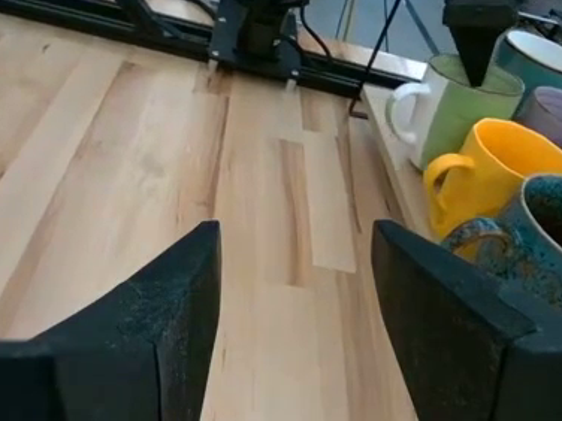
Operator: Would turning the camera to the right make the handle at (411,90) drift toward the edge of the frame? Format: JSON
Robot: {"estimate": "no"}
Operator: The handle never gets reached by a sideways scan starting at the image centre if the scan goes which way, right or left? Format: JSON
Robot: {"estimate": "left"}
